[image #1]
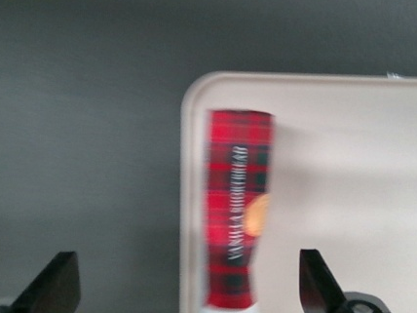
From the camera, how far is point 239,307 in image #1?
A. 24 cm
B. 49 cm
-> A.
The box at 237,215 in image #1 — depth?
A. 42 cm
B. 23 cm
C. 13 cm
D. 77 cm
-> B.
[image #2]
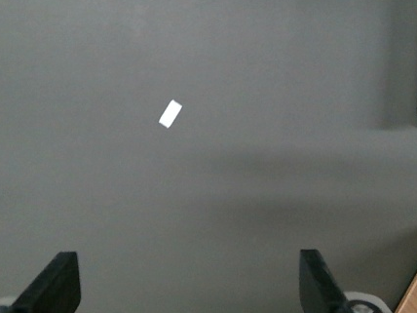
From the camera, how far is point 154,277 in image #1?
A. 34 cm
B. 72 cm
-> A.
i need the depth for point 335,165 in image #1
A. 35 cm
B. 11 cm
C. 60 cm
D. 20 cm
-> A.
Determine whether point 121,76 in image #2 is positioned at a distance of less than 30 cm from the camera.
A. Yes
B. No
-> B.
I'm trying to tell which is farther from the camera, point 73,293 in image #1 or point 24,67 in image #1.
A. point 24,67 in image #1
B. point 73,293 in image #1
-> A.
